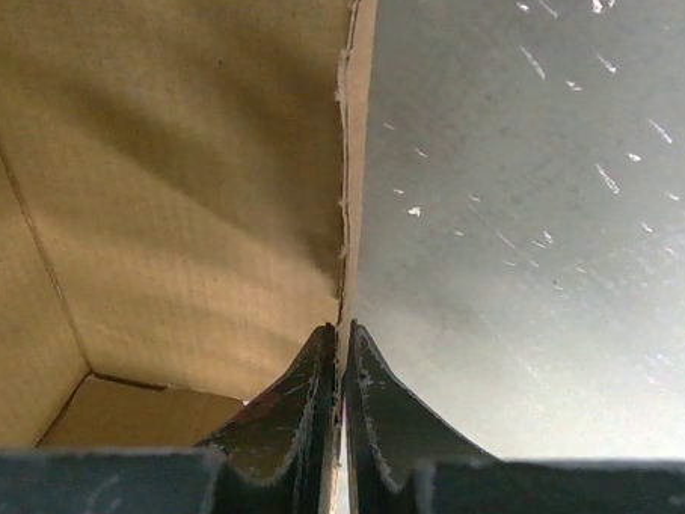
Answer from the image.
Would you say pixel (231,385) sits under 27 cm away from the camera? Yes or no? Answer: Yes
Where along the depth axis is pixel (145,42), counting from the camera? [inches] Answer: 4.9 in
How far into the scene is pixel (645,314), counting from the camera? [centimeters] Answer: 12.5 cm
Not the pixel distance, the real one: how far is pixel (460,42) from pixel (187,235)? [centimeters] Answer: 8.7 cm
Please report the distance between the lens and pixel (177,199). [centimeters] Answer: 15.0 cm
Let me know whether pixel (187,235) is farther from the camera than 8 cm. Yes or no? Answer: Yes
